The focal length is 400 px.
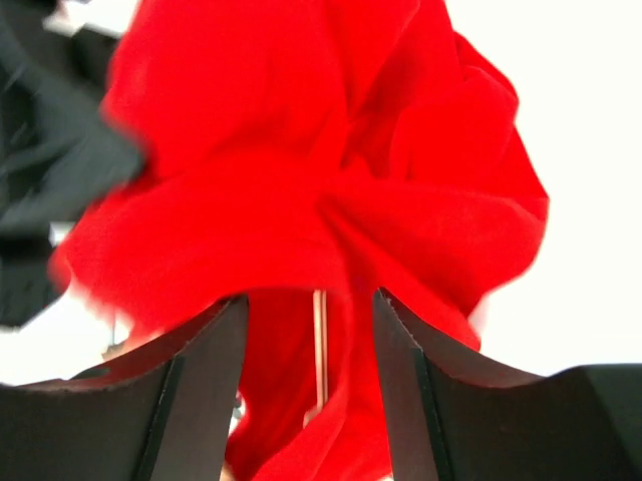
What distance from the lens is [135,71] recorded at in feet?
0.441

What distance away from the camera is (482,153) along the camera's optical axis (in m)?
0.281

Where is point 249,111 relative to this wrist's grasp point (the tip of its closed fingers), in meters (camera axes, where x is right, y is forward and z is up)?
(-0.024, 0.007, 0.071)

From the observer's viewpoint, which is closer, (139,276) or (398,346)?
(398,346)

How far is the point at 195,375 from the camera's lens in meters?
0.087

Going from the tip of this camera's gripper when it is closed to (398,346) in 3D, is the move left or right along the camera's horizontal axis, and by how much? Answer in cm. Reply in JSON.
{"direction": "right", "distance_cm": 2.3}

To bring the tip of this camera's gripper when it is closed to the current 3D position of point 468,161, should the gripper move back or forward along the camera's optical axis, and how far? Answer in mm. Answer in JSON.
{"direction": "forward", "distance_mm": 132}

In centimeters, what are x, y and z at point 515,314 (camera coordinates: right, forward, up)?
(15.5, 31.8, -5.7)

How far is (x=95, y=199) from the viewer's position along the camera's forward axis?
14.6 centimetres

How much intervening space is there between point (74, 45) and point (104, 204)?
0.096m

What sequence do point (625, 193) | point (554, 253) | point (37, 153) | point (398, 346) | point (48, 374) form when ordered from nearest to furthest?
point (398, 346), point (37, 153), point (625, 193), point (554, 253), point (48, 374)

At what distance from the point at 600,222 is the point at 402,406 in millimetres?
259

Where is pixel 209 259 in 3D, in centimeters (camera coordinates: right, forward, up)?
(-4.3, 15.0, -0.6)

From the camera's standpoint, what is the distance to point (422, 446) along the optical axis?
0.072 m

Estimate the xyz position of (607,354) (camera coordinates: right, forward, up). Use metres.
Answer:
(0.203, 0.280, -0.079)

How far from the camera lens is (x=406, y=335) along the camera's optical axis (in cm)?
9.6

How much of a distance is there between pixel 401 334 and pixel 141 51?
0.409 feet

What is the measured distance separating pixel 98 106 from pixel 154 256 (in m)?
0.059

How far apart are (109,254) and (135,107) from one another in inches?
2.02

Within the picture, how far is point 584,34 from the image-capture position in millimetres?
266

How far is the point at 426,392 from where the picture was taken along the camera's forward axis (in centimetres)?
6.9

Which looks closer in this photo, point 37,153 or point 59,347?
point 37,153

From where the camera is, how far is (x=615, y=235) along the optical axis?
26.9 cm

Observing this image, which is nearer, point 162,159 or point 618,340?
point 162,159

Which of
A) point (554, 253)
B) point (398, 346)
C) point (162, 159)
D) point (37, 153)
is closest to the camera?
point (398, 346)

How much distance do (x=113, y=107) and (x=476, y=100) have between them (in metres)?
0.235

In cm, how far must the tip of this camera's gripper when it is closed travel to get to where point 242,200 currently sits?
4.6
